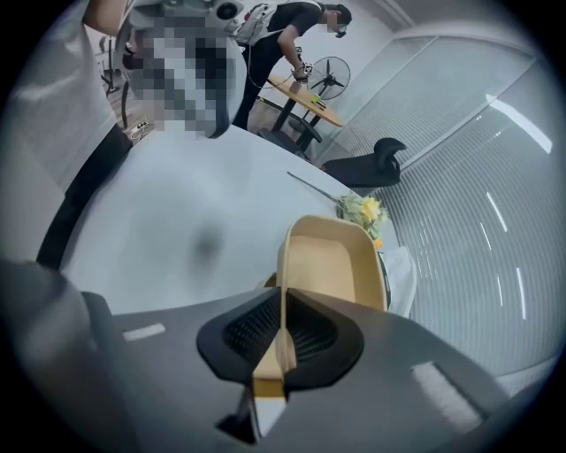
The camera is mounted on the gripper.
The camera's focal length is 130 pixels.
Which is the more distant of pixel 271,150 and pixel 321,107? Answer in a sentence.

Out of pixel 271,150 and pixel 321,107, the one further from the camera is pixel 321,107.

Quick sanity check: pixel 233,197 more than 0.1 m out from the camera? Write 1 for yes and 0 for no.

1

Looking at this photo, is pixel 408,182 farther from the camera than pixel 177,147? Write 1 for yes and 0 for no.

1

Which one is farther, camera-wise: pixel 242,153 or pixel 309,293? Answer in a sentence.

Of the pair pixel 242,153 and pixel 309,293, the one farther out is pixel 242,153.

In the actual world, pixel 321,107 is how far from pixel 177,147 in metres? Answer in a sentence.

The real-world distance between pixel 321,107 and pixel 177,147 is approximately 1.344 m.

